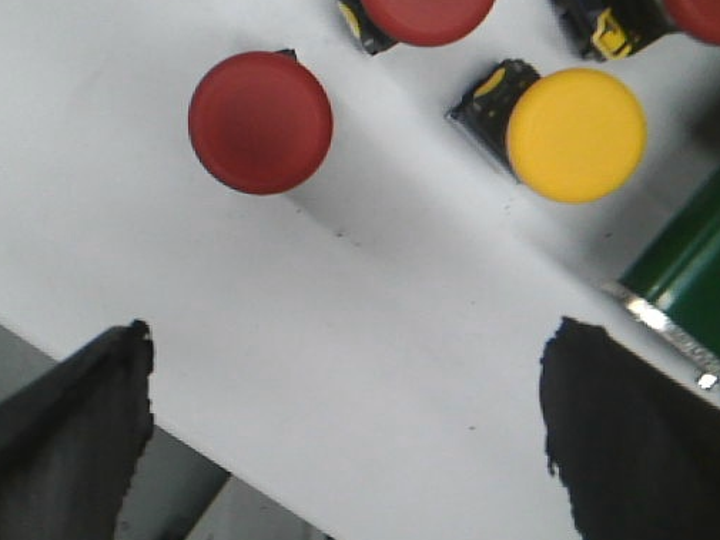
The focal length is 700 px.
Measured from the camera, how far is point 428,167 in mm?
268

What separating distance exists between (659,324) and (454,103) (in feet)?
0.35

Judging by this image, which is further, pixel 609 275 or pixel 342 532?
pixel 342 532

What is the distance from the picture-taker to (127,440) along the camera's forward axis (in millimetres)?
116

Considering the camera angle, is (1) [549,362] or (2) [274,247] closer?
(1) [549,362]

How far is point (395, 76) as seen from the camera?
0.846 ft

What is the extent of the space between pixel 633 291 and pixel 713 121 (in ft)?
0.33

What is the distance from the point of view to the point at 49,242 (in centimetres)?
26.1

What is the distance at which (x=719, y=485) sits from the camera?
8.1 centimetres

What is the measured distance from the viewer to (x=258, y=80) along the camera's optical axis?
179 mm

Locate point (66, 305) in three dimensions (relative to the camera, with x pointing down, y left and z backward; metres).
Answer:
(0.013, 0.111, -0.268)

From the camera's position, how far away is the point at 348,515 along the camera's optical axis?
1.003 feet

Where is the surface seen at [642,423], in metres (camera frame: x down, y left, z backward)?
(0.021, -0.039, -0.100)

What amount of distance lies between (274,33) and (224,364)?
0.13 metres

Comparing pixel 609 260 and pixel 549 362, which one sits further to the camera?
pixel 609 260

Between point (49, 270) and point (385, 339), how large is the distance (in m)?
0.13

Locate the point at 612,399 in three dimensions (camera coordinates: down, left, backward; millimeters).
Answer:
(19, -38, -108)

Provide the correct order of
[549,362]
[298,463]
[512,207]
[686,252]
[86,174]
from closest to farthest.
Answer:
[549,362] → [686,252] → [86,174] → [512,207] → [298,463]

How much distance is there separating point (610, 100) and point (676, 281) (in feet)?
0.20

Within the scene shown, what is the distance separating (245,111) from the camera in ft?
0.59

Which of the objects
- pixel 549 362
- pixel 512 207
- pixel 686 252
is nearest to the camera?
pixel 549 362

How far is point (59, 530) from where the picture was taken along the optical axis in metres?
0.10

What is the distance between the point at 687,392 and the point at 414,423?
0.21m
